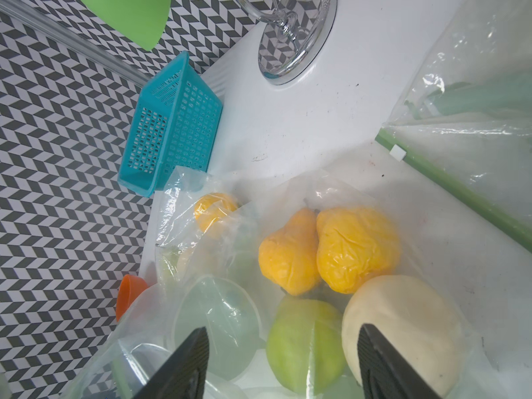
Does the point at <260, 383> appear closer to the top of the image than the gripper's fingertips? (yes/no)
No.
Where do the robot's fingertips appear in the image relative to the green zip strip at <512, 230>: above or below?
Below.
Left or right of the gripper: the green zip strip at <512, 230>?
Right.
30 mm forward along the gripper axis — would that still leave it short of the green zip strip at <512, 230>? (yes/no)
Yes.
